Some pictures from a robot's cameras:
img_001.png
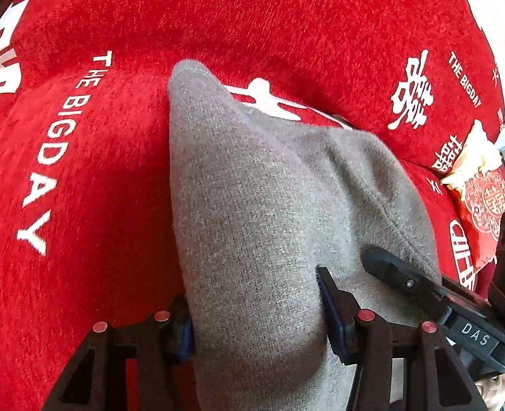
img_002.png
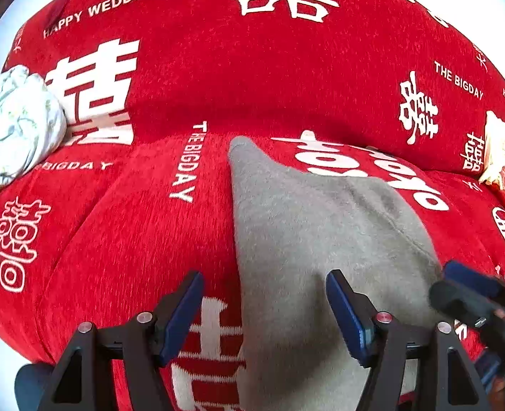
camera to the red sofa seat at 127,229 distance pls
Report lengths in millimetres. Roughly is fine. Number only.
236

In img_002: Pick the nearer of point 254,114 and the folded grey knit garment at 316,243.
folded grey knit garment at 316,243

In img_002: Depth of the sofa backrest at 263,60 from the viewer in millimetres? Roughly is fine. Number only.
393

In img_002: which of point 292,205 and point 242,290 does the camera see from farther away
point 292,205

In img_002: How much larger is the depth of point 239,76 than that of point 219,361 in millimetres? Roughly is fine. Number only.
255

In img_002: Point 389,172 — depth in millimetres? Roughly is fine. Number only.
415

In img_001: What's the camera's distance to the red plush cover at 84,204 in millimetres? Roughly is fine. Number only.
130

